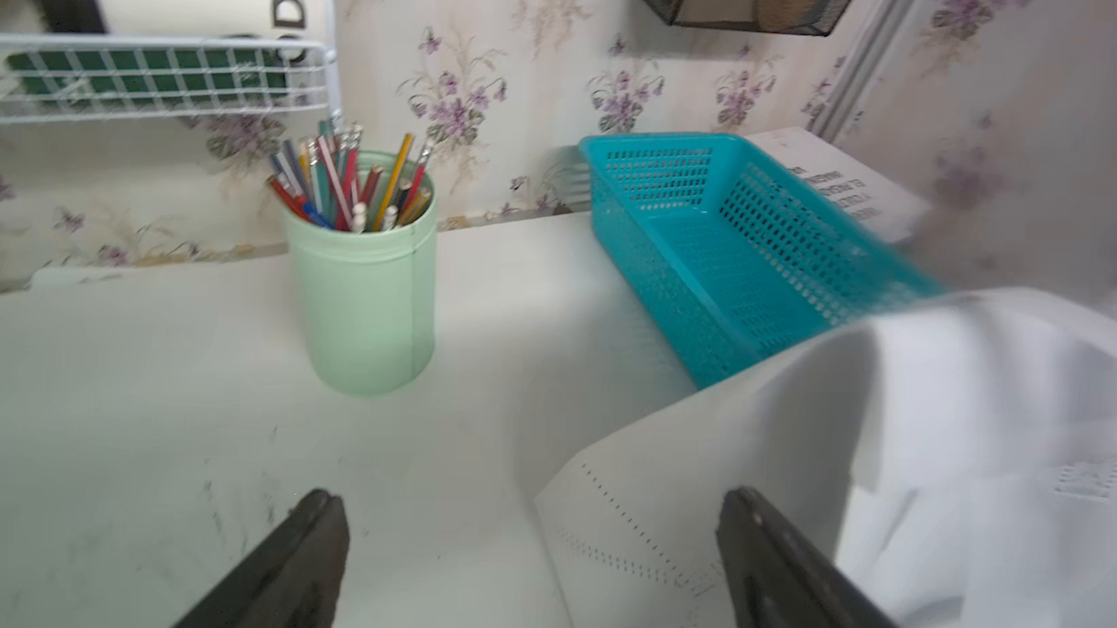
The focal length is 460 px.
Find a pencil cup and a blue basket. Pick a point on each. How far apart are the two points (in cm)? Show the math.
Pencil cup: at (365, 274), depth ≈ 29.8 cm
Blue basket: at (751, 268), depth ≈ 58.2 cm
Gap across the image ≈ 38.4 cm
Depth gap = 58.2 - 29.8 = 28.4 cm
Total distance = √(gap across the image² + depth gap²) = √(38.4² + 28.4²) = 47.8 cm
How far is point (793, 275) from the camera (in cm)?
56.0
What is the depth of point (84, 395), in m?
0.34
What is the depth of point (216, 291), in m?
0.43
